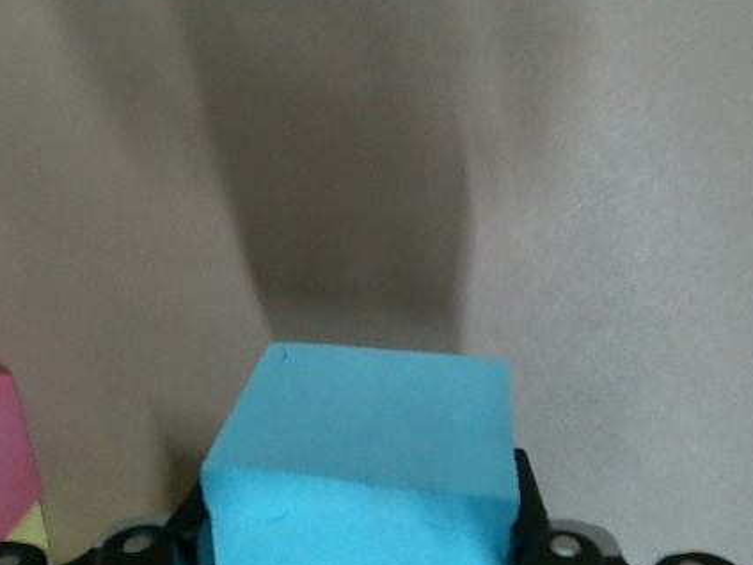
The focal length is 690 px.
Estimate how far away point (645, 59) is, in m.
0.19
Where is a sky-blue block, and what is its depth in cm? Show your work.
Location: (361, 473)
Opposite edges: (207, 500), (516, 512)
Span in pixels = sqrt((516 - 207)^2 + (512 - 500)^2) = 309 px
Real span ≈ 5.6 cm
Distance = focal length * real span / span in pixels = 690 * 5.6 / 309 = 12.5 cm
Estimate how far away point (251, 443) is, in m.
0.13
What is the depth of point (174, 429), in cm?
25.8
